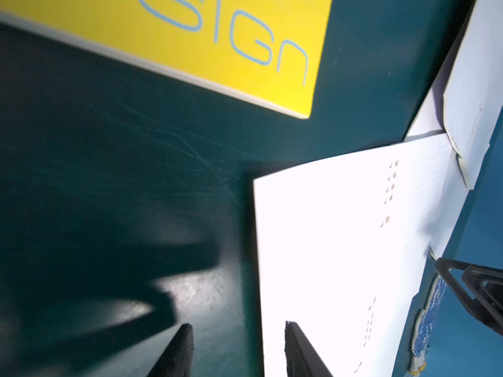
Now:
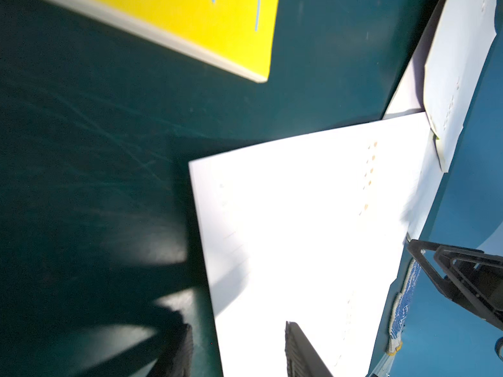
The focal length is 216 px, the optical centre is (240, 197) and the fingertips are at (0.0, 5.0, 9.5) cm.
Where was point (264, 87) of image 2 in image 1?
[306, 121]
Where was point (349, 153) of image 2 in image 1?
[373, 170]
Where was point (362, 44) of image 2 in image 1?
[385, 79]
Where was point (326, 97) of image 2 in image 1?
[354, 125]
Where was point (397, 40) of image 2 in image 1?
[417, 73]
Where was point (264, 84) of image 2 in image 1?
[307, 119]
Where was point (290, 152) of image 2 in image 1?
[323, 172]
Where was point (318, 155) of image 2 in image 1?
[346, 172]
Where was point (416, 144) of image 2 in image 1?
[437, 163]
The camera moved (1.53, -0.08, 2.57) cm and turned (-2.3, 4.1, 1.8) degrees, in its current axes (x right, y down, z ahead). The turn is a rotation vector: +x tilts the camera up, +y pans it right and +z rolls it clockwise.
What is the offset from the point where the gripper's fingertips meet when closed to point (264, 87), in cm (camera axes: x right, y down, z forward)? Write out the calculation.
Match in image 1: (306, 121)
Lens distortion: small
Without the rotation = (306, 121) rotated by (2.3, -4.1, -1.8) degrees = (288, 111)
Disparity in x = 288 - 264 = 24 px
Pixels from centre = 288 - 240 = 48 px
Depth = (focal length * move right - pixels from centre * move ahead) / disparity = (216 * 1.53 - 48 * 2.57) / 24 = (330.48 - 123.36) / 24 = 207.12 / 24 = 8.6 cm
Right of the camera: about 0.9 cm
Down from the camera: about -4.1 cm
From the fingertips = (right, down, depth) - fingertips = (0.9, -4.1, 8.6) - (0.0, 5.0, 9.5) = (0.9, -9.1, -0.9) cm
Between the fingers? no
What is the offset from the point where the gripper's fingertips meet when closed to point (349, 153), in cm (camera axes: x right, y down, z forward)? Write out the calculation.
Match in image 1: (373, 170)
Lens distortion: small
Without the rotation = (373, 170) rotated by (2.3, -4.1, -1.8) degrees = (352, 159)
Disparity in y = 159 - 153 = 6 px, too small to triangulate
Depth: about 14.4 cm
Right of the camera = (x - centre x) * depth / focal length = (349 - 240) * 14.4 / 216 = 7.3 cm
Down from the camera = (y - centre y) * depth / focal length = (153 - 197) * 14.4 / 216 = -2.9 cm
From the fingertips = (right, down, depth) - fingertips = (7.3, -2.9, 14.4) - (0.0, 5.0, 9.5) = (7.3, -7.9, 4.9) cm
Between the fingers? no
